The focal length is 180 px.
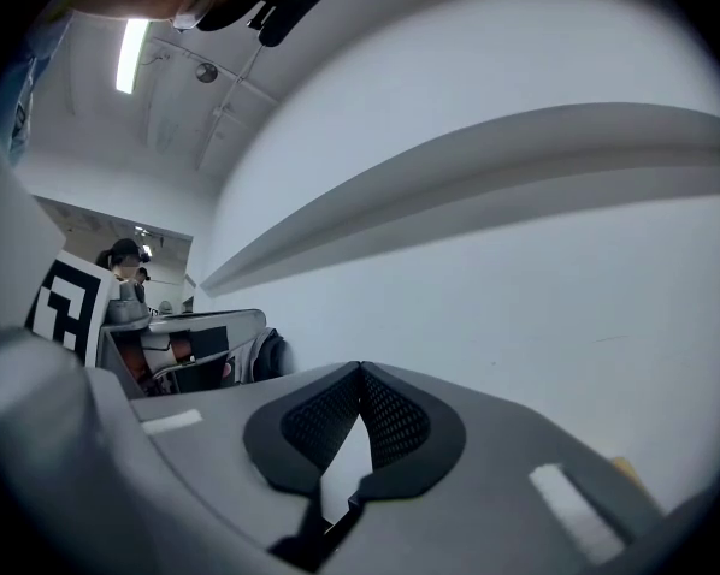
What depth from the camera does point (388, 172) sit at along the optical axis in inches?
15.90

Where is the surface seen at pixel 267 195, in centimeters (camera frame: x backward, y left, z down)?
(-77.1, 45.0, -44.3)

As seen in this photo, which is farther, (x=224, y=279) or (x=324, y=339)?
(x=224, y=279)

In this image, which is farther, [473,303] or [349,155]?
[349,155]

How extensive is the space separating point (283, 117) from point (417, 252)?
1471 mm

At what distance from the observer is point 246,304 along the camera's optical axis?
1.16 meters

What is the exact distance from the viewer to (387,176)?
0.42 meters

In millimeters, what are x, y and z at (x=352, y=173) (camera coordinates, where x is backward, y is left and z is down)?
(-426, 22, -297)

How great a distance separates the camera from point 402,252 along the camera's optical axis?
0.51 metres

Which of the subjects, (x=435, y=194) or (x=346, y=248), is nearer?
(x=435, y=194)

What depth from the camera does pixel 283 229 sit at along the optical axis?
0.69 m

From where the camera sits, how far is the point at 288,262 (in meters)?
0.87

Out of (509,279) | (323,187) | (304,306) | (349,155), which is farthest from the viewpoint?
(304,306)

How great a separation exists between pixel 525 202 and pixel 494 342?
34.1 cm

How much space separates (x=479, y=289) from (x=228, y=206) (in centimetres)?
199.7

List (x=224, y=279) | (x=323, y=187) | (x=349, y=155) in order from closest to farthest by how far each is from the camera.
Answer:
(x=349, y=155), (x=323, y=187), (x=224, y=279)

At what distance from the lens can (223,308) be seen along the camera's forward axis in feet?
5.08

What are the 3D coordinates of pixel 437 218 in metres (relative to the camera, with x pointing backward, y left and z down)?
(-0.452, -0.212, -0.188)

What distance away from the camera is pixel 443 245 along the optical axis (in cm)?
43.6

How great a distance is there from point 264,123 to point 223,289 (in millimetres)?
1796

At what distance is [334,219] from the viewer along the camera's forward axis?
63.9cm

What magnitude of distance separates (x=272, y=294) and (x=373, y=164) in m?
0.81

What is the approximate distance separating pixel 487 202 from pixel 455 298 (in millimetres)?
260
